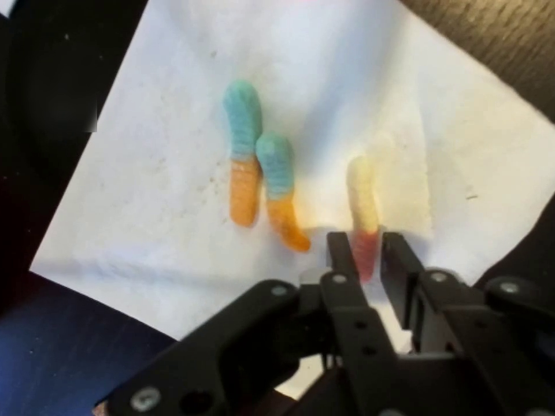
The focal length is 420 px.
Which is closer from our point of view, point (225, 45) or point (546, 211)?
point (225, 45)

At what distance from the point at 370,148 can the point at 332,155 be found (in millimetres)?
15

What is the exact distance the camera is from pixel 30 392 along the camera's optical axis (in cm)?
22.0

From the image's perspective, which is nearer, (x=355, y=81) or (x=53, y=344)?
(x=355, y=81)

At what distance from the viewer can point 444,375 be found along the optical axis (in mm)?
88

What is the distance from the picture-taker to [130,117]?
0.161 m

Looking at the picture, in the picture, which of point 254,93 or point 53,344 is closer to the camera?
point 254,93

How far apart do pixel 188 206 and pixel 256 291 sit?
68 mm

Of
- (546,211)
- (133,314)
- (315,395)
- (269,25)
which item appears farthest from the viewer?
(133,314)

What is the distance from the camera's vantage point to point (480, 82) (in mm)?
152

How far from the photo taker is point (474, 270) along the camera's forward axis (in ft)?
0.599

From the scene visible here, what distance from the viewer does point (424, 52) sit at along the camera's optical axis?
148 mm

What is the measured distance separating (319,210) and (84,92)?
0.325 ft

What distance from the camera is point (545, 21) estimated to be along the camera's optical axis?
0.470ft

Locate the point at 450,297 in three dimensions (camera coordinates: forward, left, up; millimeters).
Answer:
(115, -48, -25)

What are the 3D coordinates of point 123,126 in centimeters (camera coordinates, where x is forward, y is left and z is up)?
(16.3, 5.8, 3.1)

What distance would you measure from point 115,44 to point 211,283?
10.3 centimetres

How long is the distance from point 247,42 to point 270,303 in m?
0.091

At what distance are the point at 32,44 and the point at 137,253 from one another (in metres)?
0.088

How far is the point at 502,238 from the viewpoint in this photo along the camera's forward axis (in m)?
0.176

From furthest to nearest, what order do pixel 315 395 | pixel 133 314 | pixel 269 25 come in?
pixel 133 314
pixel 269 25
pixel 315 395

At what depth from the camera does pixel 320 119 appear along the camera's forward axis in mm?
159

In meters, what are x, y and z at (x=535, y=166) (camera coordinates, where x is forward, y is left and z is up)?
(0.163, -0.101, 0.016)
